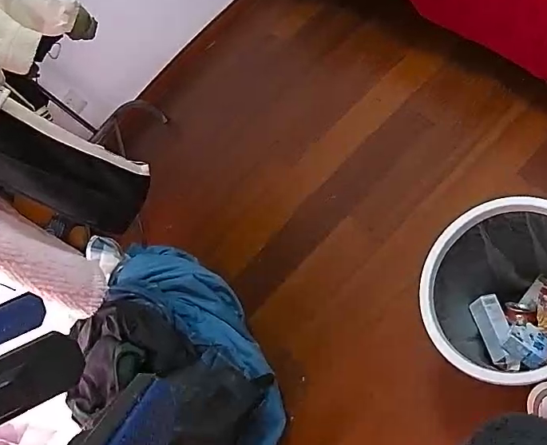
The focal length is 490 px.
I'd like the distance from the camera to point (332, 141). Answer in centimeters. 122.8 centimeters
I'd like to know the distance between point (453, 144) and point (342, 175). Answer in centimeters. 27.2 centimeters
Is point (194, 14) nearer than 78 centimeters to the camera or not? no
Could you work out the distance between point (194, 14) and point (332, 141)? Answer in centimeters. 94.8 centimeters
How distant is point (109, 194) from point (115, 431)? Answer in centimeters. 101.4 centimeters
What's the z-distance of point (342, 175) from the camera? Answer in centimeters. 115.5 centimeters
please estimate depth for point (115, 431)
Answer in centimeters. 9.4 centimeters
